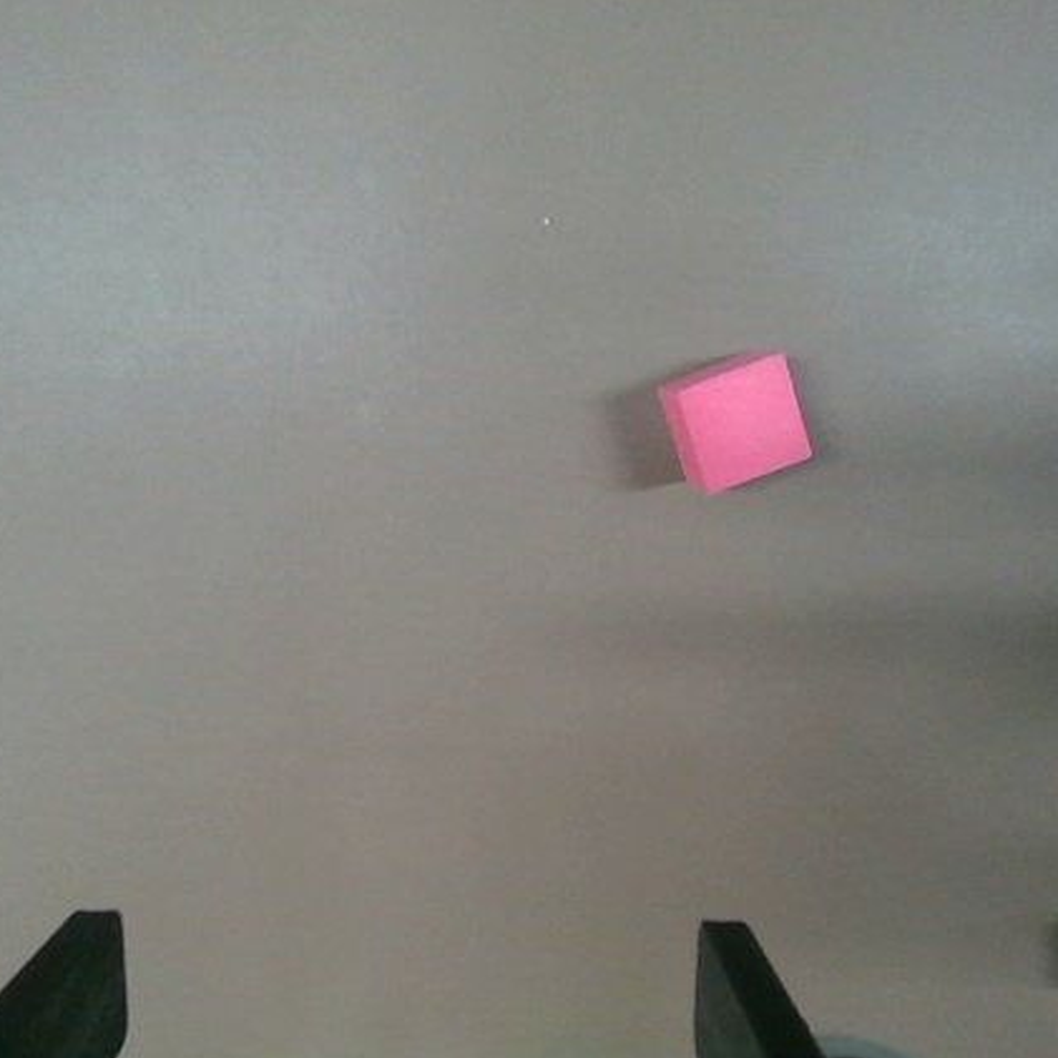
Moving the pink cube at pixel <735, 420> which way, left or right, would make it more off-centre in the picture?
right
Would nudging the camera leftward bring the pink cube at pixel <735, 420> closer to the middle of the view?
no
